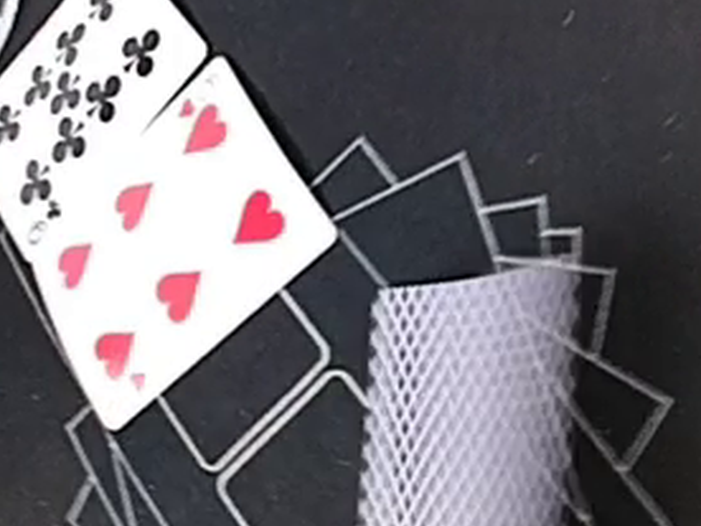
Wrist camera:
How far does the camera sit from the spot at <565, 8>? It's about 0.180 metres away.
How far does the camera sit from the spot at <539, 308>? It's about 0.166 metres away.
How far does the camera sit from the spot at <255, 255>? It's about 0.207 metres away.
How far does the camera sit from the spot at <234, 44>? It's about 0.221 metres away.
How far does the camera sit from the spot at <181, 293>? It's about 0.216 metres away.
